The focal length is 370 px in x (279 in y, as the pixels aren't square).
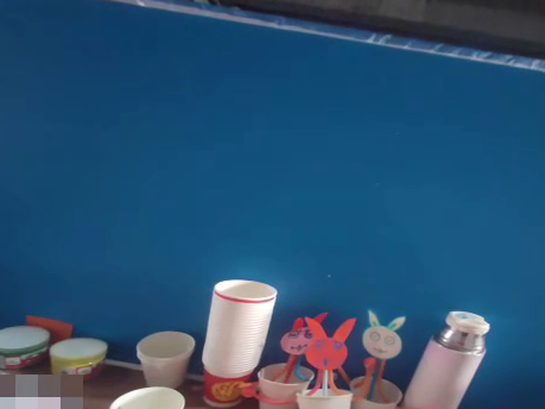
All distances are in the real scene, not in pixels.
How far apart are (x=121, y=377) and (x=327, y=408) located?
304mm

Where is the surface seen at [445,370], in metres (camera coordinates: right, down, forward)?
(0.198, 0.251, 0.360)

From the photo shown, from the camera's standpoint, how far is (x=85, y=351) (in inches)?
20.28

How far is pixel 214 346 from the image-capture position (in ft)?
1.437

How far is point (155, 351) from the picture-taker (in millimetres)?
457

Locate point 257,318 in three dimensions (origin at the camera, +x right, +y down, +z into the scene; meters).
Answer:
(-0.020, 0.183, 0.433)

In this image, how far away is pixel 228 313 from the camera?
42.6 centimetres

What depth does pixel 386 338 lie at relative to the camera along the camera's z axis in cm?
42.4

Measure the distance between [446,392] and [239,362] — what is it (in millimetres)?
258

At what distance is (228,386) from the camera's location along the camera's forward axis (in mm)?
435

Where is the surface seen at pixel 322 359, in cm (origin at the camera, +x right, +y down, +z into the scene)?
(5.9, 25.2, 41.3)

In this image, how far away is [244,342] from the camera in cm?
42.6

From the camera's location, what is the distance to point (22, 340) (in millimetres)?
525

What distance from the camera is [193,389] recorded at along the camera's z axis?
1.572ft
